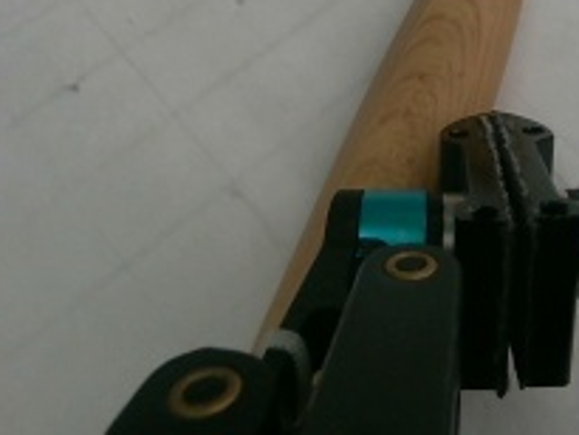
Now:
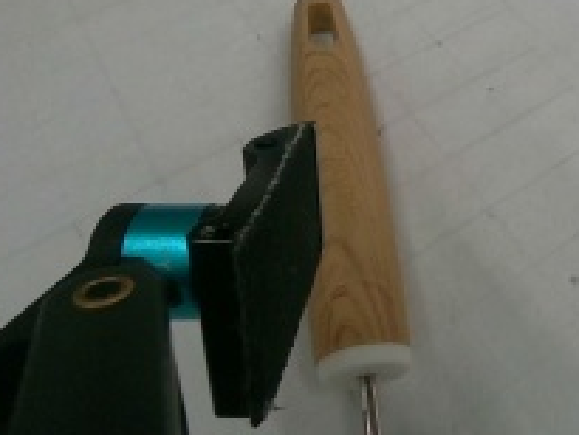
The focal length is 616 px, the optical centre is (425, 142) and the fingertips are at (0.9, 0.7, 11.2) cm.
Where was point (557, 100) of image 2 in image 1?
[335, 7]
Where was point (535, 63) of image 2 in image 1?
out of view
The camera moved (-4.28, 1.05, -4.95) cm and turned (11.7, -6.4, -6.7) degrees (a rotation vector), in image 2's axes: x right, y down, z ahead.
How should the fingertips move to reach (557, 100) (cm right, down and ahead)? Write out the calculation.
In image 1: (335, 7)
Lens distortion: small
Corrected for the turn = (335, 7) rotated by (-11.7, 6.4, 6.7) degrees = (414, 130)
Parallax in x = 414 - 557 = -143 px
Pixels from centre = 414 - 425 = -11 px
Depth = (focal length * move right - pixels from centre * move ahead) / parallax = (616 * (-4.28) - (-11) * (-4.95)) / (-143) = (-2636.48 - 54.45) / (-143) = -2690.93 / (-143) = 18.8 cm
Right of the camera = (x - centre x) * depth / focal length = (557 - 425) * 18.8 / 616 = 4.0 cm
Down from the camera = (y - centre y) * depth / focal length = (100 - 142) * 18.8 / 616 = -1.3 cm
From the fingertips = (right, down, depth) - fingertips = (4.0, -1.3, 18.8) - (0.9, 0.7, 11.2) = (3.1, -2.0, 7.6) cm
Between the fingers? no
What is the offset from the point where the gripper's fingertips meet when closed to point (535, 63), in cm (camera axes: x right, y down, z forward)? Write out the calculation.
In image 1: out of view, so can't triangulate
Estimated depth ~ 19.7 cm
Right of the camera = (x - centre x) * depth / focal length = (535 - 425) * 19.7 / 616 = 3.5 cm
Down from the camera = (y - centre y) * depth / focal length = (63 - 142) * 19.7 / 616 = -2.5 cm
From the fingertips = (right, down, depth) - fingertips = (3.5, -2.5, 19.7) - (0.9, 0.7, 11.2) = (2.6, -3.2, 8.5) cm
Between the fingers? no
